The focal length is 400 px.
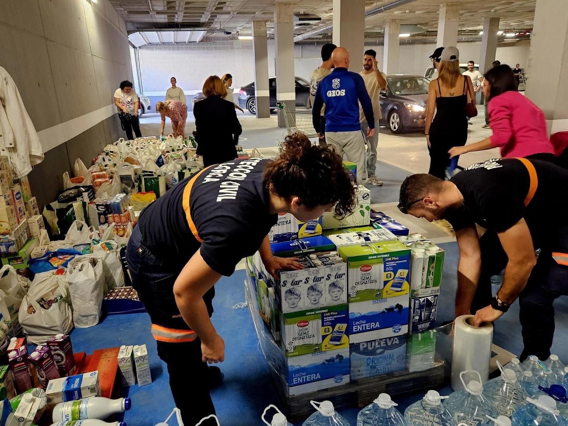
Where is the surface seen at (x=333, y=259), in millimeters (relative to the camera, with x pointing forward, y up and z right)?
(1849, -210, 226)

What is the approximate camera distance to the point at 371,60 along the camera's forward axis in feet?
17.0

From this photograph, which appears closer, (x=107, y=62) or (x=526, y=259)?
(x=526, y=259)

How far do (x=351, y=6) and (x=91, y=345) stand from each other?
6279mm

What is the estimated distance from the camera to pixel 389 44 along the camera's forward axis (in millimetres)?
14833

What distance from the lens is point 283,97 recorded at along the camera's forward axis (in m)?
11.3

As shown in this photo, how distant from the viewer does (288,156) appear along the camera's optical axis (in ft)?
4.04

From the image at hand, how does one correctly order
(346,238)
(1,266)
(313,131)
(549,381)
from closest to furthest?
(549,381) < (346,238) < (1,266) < (313,131)

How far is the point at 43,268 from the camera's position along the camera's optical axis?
3042 millimetres

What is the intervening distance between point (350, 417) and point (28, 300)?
6.85 ft

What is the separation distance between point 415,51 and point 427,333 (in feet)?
76.0

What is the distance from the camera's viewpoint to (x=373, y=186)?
5.50m

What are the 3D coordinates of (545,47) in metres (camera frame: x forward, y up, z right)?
(3.38, 1.38, 2.18)

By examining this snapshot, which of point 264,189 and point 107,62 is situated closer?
point 264,189

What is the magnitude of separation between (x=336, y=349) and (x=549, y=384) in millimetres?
833

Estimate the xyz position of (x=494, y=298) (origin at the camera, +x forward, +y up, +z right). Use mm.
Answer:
(1864, -388, 959)

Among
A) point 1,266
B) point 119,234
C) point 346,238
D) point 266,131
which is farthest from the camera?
point 266,131

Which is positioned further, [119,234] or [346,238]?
[119,234]

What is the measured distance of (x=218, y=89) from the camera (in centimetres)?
411

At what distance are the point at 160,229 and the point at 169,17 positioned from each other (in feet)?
45.2

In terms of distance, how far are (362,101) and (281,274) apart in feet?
9.38

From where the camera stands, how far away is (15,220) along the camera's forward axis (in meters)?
3.10

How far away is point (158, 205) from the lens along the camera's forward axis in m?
1.51
